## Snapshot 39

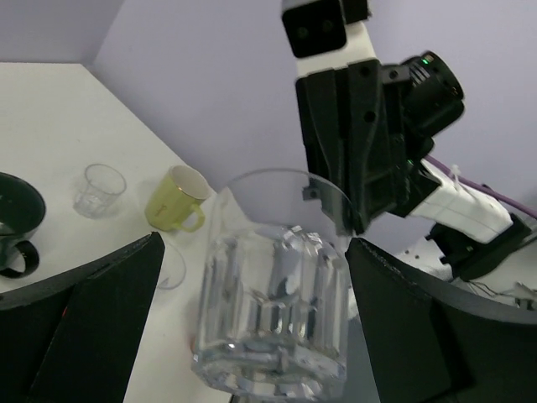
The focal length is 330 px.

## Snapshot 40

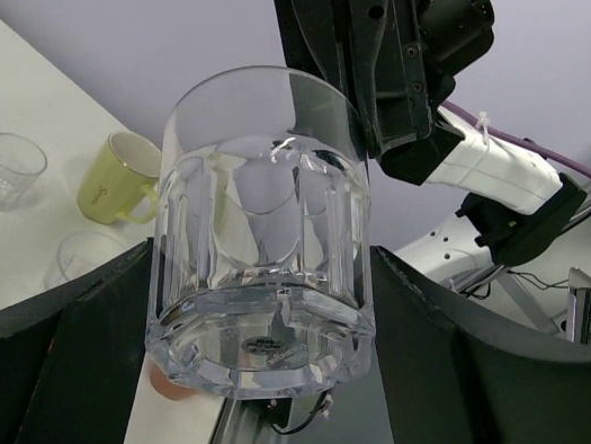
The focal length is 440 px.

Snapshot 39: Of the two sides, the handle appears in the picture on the left.
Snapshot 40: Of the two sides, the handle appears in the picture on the left.
